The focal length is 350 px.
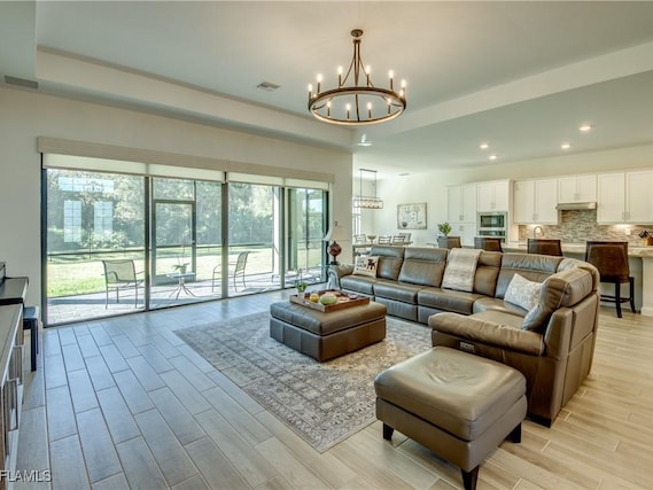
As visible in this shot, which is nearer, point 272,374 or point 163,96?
point 272,374

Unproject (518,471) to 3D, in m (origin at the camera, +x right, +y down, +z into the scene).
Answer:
(1.06, 1.25, 1.88)

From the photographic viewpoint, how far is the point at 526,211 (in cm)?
825

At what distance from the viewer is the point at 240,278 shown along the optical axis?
6.58m

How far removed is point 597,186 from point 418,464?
7.69 m

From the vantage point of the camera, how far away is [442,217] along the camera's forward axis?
10.2 m

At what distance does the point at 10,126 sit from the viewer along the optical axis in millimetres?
4287

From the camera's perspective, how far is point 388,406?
2.07m

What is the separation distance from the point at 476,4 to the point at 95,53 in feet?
13.0

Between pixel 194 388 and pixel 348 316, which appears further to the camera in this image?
pixel 348 316

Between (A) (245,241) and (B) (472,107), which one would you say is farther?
(A) (245,241)

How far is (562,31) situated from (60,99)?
580 centimetres

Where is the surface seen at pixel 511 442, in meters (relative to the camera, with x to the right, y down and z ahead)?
(1.15, 1.23, 2.12)

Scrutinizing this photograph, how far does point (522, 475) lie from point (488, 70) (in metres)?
4.19

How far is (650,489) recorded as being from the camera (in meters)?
1.72

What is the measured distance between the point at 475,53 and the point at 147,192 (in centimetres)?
476

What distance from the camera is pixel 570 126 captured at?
5.58m

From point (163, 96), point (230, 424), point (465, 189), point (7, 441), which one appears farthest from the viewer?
point (465, 189)

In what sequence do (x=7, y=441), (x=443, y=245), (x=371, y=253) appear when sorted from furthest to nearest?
1. (x=443, y=245)
2. (x=371, y=253)
3. (x=7, y=441)

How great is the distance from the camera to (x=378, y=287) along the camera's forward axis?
5056 millimetres

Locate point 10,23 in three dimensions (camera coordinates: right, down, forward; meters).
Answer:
(-2.51, -1.76, 2.87)

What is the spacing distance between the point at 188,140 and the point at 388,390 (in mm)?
5046

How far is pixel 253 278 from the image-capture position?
6854 millimetres
